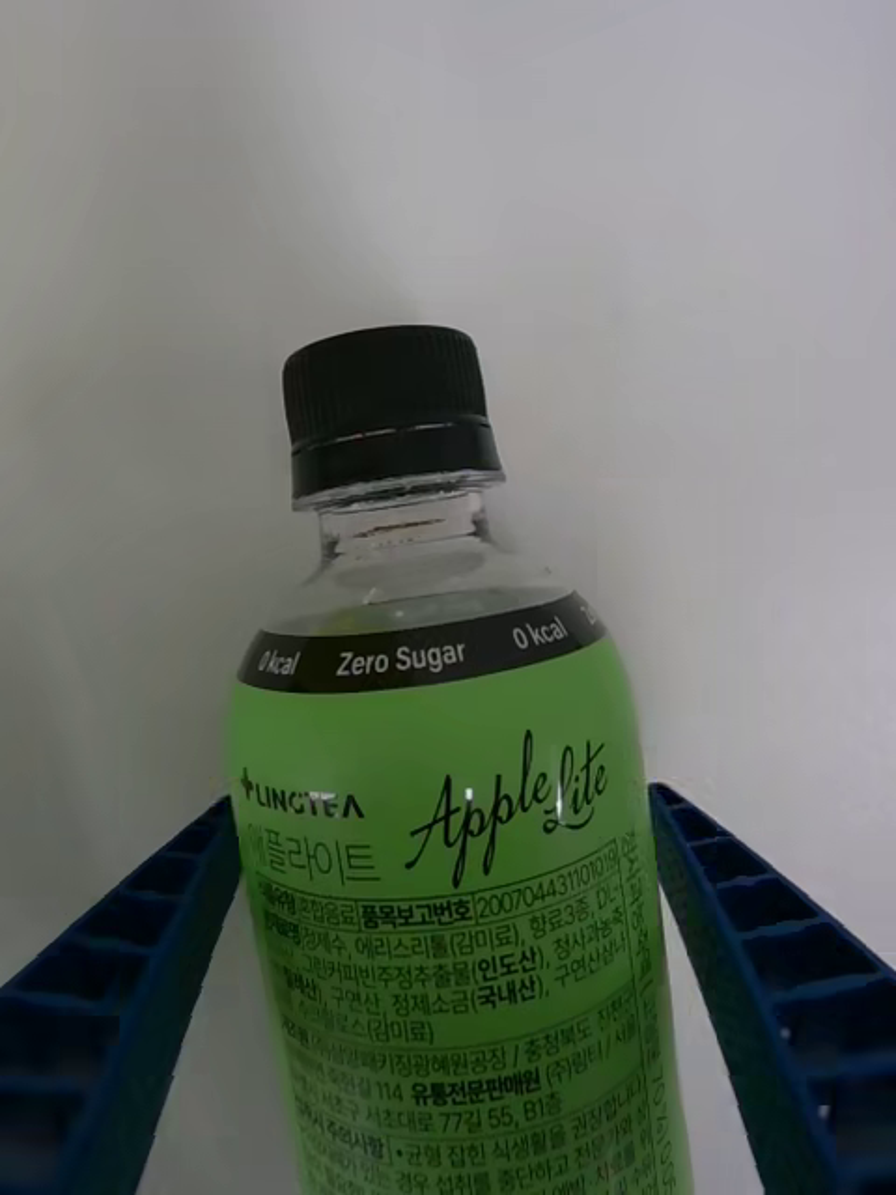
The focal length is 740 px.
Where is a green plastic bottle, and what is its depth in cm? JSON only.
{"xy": [439, 798], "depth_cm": 8.5}
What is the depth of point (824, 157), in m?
0.163
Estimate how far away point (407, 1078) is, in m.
0.089
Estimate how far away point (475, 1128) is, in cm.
8.9
